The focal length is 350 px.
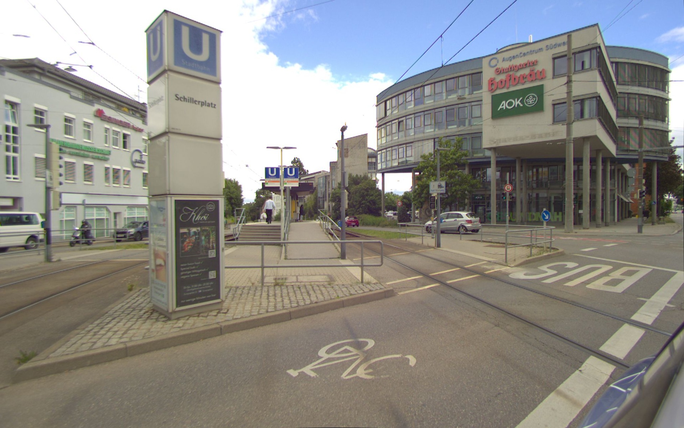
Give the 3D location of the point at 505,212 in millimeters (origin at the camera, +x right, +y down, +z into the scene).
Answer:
(19559, 234, 41207)

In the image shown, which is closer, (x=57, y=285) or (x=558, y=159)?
(x=57, y=285)

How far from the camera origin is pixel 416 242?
17.2 m

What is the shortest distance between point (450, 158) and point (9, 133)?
34.5 meters

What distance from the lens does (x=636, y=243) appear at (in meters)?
16.1

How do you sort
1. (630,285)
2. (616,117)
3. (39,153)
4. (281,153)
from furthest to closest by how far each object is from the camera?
1. (616,117)
2. (39,153)
3. (281,153)
4. (630,285)

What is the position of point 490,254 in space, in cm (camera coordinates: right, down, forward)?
(516, 143, 1191)

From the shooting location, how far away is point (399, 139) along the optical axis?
4727 cm

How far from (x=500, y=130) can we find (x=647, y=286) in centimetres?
2587

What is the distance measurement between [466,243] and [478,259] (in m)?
5.59

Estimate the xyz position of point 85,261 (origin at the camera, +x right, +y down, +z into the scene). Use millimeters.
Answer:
(-7615, 1496, 10686)

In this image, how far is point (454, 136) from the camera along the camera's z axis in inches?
1621

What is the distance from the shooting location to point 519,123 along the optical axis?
95.8ft

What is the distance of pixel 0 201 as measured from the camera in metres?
22.0

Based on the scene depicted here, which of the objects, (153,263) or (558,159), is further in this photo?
(558,159)

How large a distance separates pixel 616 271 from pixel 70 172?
3302cm

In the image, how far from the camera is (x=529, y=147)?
3174 centimetres

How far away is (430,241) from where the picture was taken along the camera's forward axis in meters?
17.1

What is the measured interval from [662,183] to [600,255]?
47.4 m

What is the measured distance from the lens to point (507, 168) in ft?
147

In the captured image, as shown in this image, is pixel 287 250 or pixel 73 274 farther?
pixel 287 250

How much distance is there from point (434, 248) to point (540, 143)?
846 inches

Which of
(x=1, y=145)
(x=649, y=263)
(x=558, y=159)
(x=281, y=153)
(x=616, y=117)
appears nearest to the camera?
(x=649, y=263)
